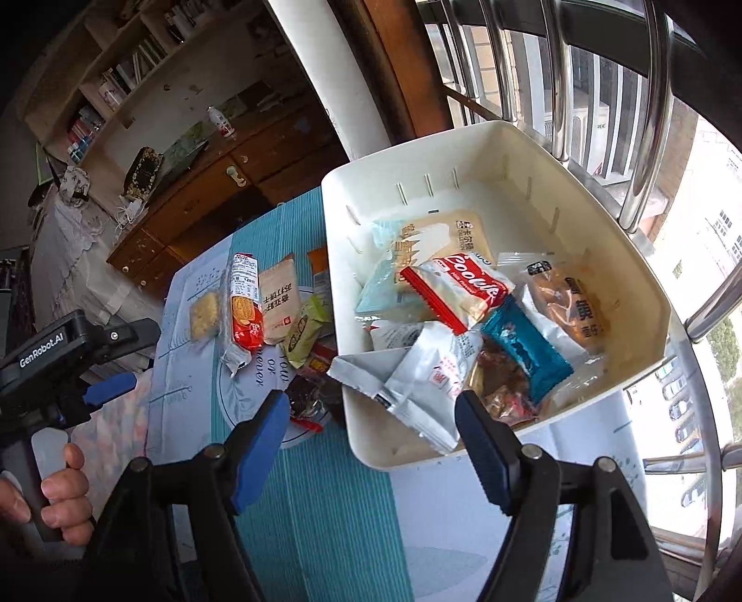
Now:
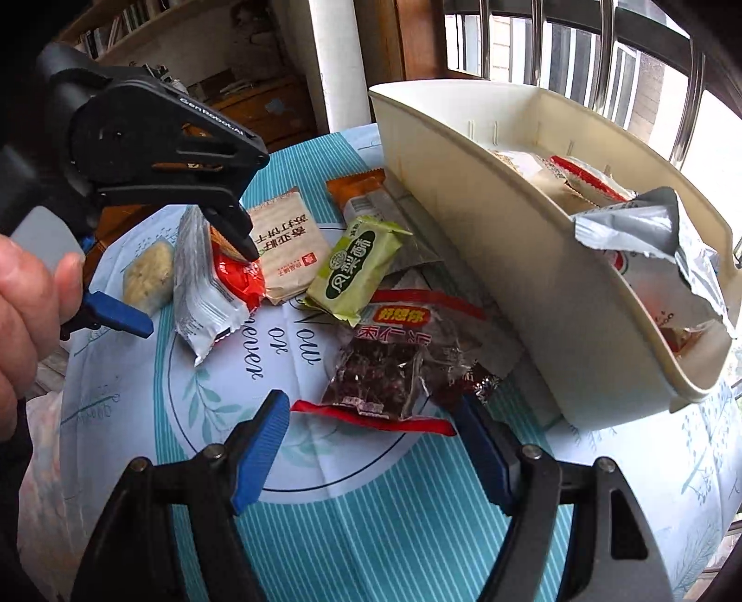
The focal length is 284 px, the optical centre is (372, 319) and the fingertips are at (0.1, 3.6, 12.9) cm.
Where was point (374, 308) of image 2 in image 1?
[311, 356]
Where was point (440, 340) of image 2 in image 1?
[329, 382]
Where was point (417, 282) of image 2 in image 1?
[334, 343]
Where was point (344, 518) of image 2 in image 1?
[284, 460]
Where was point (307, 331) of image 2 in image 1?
[284, 363]
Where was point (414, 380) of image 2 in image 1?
[309, 402]
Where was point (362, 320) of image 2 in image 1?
[305, 363]
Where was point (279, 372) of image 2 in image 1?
[270, 384]
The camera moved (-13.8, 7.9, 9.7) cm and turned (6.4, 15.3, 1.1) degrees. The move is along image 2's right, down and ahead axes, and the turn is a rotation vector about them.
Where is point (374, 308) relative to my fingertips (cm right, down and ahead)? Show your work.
Same point in image 1: (311, 356)
Lens distortion: small
Without the rotation = (311, 356) rotated by (-6.4, -15.3, -1.1) degrees = (223, 397)
Disparity in x = 223 - 374 = -151 px
Pixels from centre = 223 - 372 = -149 px
Depth = (focal length * move right - pixels from centre * move ahead) / disparity = (284 * (-13.8) - (-149) * 9.7) / (-151) = (-3919.2 - (-1445.3)) / (-151) = -2473.9 / (-151) = 16.4 cm
Right of the camera = (x - centre x) * depth / focal length = (374 - 372) * 16.4 / 284 = 0.1 cm
Down from the camera = (y - centre y) * depth / focal length = (308 - 319) * 16.4 / 284 = -0.6 cm
Offset = (right, down, depth) - fingertips = (0.1, -0.6, 16.4) - (0.1, 3.6, 12.9) = (0.0, -4.2, 3.5) cm
Between the fingers? no
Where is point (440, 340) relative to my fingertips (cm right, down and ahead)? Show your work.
Same point in image 1: (329, 382)
Lens distortion: small
Without the rotation = (329, 382) rotated by (-6.4, -15.3, -1.1) degrees = (245, 425)
Disparity in x = 245 - 440 = -195 px
Pixels from centre = 245 - 372 = -127 px
Depth = (focal length * move right - pixels from centre * move ahead) / disparity = (284 * (-13.8) - (-127) * 9.7) / (-195) = (-3919.2 - (-1231.9)) / (-195) = -2687.3 / (-195) = 13.8 cm
Right of the camera = (x - centre x) * depth / focal length = (440 - 372) * 13.8 / 284 = 3.3 cm
Down from the camera = (y - centre y) * depth / focal length = (340 - 319) * 13.8 / 284 = 1.0 cm
Offset = (right, down, depth) - fingertips = (3.3, 1.0, 13.8) - (0.1, 3.6, 12.9) = (3.2, -2.6, 0.9) cm
Between the fingers? no
